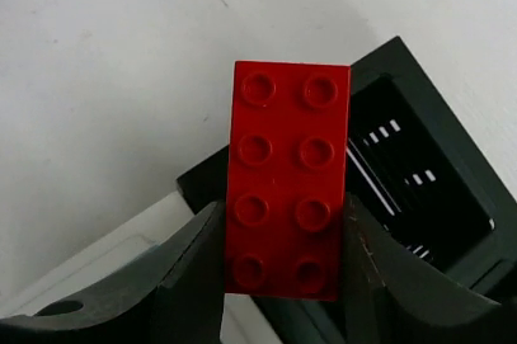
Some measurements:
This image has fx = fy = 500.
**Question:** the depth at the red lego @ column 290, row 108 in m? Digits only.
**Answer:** 0.135

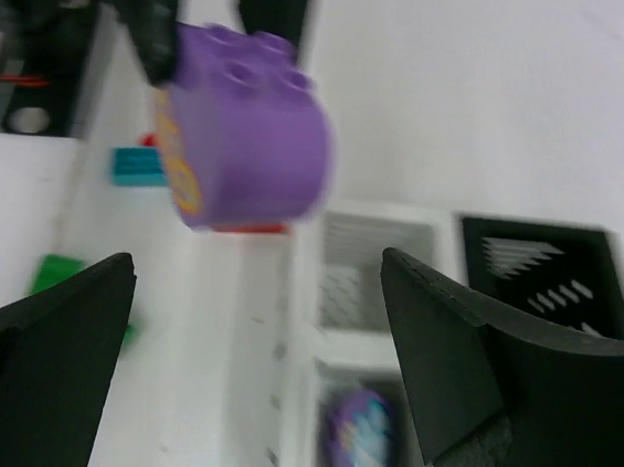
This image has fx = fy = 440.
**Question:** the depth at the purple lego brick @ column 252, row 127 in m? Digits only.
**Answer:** 0.101

